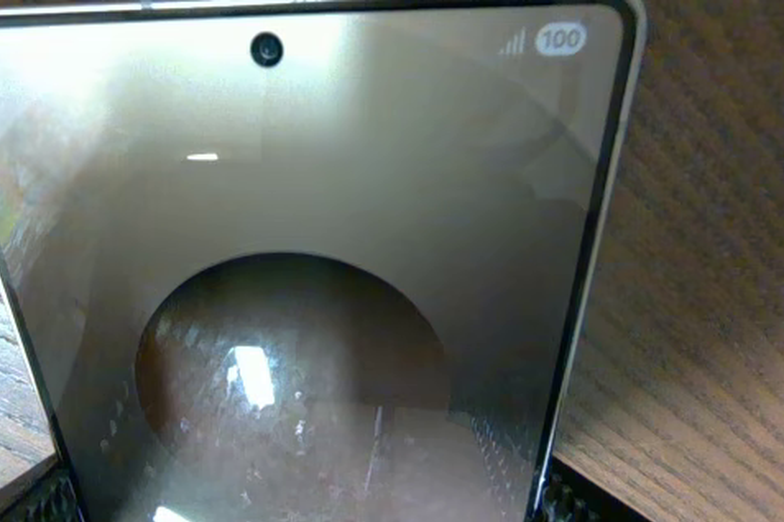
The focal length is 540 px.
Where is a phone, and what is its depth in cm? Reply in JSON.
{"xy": [288, 183], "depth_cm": 6.4}
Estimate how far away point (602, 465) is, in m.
0.10
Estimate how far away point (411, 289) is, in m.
0.07
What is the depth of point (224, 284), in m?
0.07
